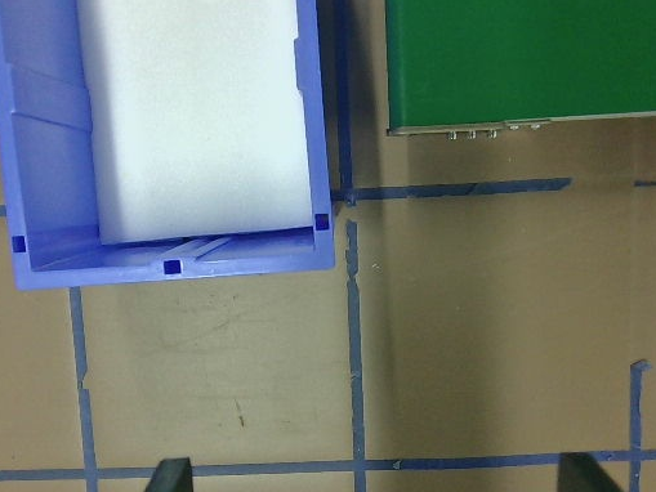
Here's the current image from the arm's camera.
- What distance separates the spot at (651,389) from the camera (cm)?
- 50.9 centimeters.
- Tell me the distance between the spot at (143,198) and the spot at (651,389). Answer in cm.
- 45.4 centimeters.
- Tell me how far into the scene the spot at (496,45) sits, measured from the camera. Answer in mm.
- 414 millimeters.
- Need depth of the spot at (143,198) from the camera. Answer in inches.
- 18.6 inches.
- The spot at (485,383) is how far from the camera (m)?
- 0.514 meters.
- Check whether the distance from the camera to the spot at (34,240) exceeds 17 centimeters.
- Yes.
